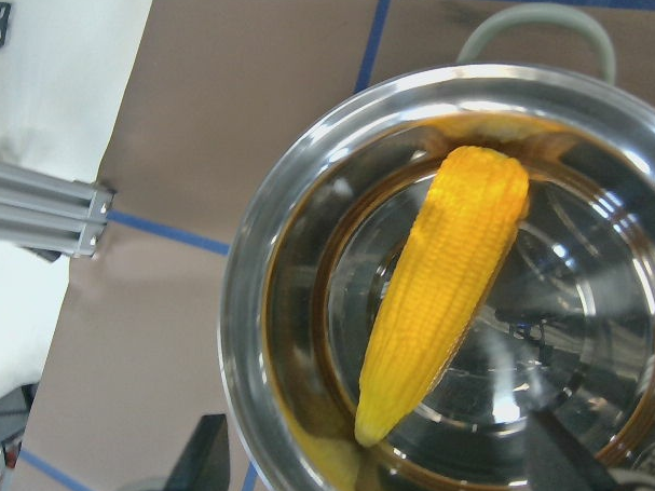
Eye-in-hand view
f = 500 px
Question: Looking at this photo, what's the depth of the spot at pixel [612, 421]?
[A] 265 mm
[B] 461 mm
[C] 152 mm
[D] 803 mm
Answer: [A]

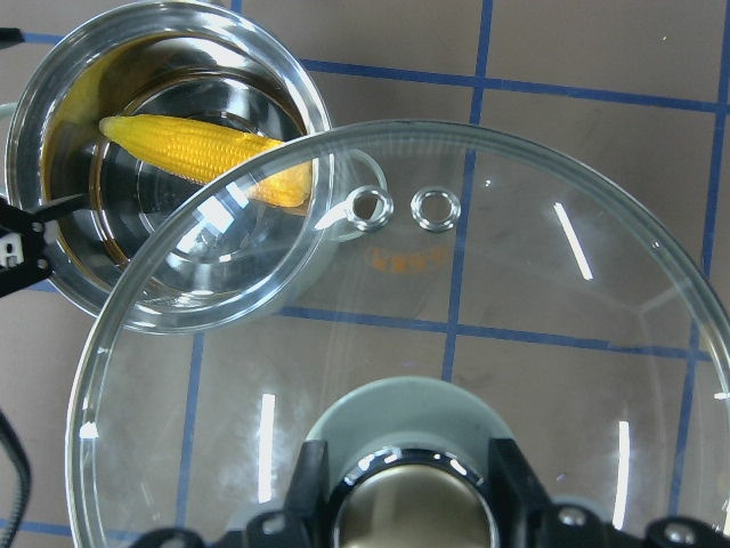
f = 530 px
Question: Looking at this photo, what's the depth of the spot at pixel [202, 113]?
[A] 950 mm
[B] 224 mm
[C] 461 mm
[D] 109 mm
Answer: [C]

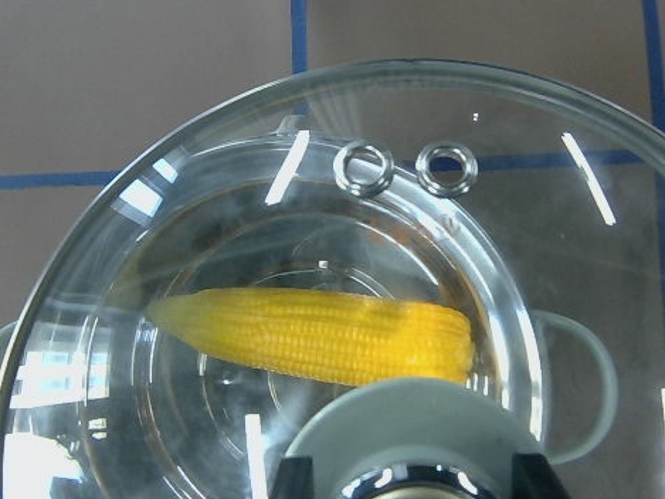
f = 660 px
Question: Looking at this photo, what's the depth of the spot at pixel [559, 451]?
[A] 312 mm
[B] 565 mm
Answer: [A]

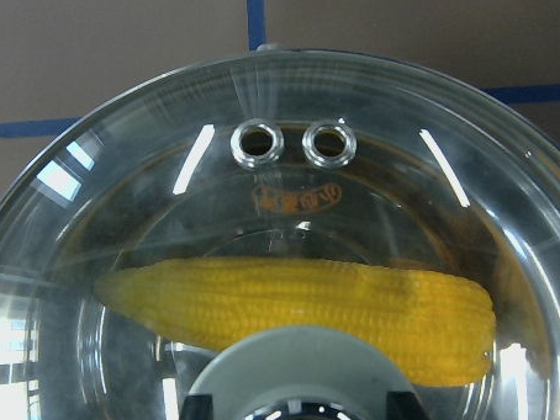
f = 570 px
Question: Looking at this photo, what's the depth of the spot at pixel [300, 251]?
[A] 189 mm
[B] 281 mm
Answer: [B]

